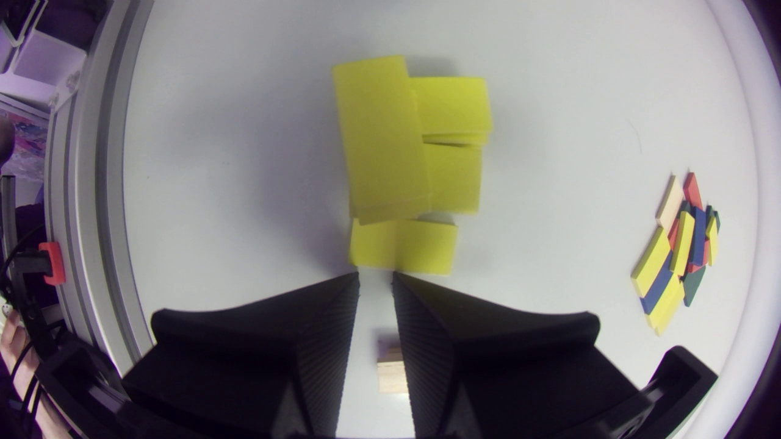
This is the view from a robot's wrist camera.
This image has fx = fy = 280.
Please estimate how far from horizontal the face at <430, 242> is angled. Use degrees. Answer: 1°
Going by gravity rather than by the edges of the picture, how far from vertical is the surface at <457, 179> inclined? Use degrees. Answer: 87°
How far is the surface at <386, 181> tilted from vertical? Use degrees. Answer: 89°
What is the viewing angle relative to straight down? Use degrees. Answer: 5°
